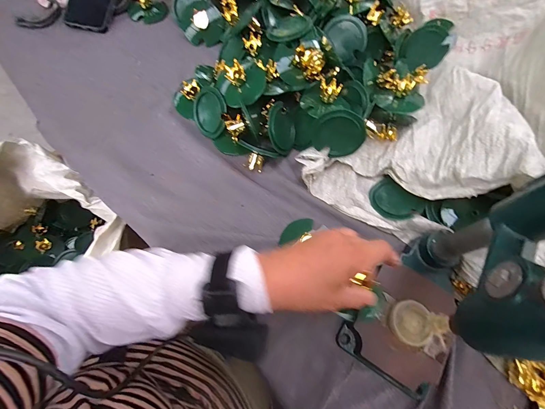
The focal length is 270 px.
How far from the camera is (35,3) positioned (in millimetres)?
534

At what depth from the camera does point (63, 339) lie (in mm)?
219

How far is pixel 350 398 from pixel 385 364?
0.186 ft

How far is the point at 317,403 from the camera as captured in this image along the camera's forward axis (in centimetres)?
31.1

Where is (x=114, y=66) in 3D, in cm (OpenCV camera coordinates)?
(-29.8, -26.0, 51.2)

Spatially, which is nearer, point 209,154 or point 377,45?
point 209,154

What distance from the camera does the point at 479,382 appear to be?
1.131 ft

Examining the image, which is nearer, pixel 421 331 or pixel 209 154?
pixel 421 331

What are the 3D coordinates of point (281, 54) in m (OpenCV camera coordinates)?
(0.015, -0.241, 0.438)

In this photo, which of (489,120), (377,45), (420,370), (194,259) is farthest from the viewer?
(377,45)

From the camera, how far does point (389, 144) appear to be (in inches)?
17.49

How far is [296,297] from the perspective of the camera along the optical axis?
0.241m

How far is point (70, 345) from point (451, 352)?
41.5 cm

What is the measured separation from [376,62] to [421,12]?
15.5 centimetres

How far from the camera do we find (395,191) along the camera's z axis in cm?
41.9

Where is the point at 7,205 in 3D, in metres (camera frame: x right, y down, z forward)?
(-0.667, 0.003, 0.684)

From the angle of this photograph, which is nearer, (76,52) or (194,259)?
(194,259)

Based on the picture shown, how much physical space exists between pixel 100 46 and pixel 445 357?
2.459 feet

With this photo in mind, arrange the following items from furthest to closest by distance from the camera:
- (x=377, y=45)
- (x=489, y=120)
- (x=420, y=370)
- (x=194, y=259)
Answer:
(x=377, y=45) > (x=489, y=120) > (x=420, y=370) > (x=194, y=259)

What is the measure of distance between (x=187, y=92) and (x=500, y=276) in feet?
1.496

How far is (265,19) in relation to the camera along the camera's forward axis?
470 millimetres

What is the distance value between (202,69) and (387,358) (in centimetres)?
53.0

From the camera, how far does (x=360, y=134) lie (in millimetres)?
382
